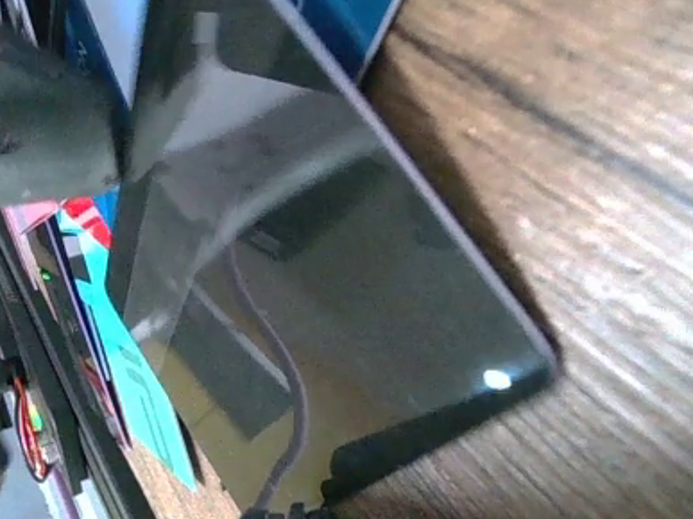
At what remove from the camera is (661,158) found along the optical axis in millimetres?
38

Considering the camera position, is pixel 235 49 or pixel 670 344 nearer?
pixel 670 344

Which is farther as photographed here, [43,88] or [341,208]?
[43,88]

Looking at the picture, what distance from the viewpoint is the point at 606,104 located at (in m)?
0.04

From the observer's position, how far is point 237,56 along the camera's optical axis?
6.5 centimetres

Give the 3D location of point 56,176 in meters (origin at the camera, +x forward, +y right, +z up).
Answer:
(0.098, -0.042, 0.012)

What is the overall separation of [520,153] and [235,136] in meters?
0.03

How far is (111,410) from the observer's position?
0.668 feet

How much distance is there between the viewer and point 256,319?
8.3 centimetres

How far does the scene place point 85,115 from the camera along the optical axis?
90 mm

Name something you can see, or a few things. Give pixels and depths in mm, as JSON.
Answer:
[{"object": "table", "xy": [638, 136], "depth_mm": 39}]

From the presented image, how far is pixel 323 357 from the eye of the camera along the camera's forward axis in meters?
0.07

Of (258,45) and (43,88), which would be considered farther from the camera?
(43,88)

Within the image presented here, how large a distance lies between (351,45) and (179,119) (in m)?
0.03

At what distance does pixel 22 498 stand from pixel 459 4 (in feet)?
12.83

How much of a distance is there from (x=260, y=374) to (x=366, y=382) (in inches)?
0.97

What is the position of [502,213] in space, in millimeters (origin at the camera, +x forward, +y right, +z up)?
(49, 10, 3)

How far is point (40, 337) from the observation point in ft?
1.07
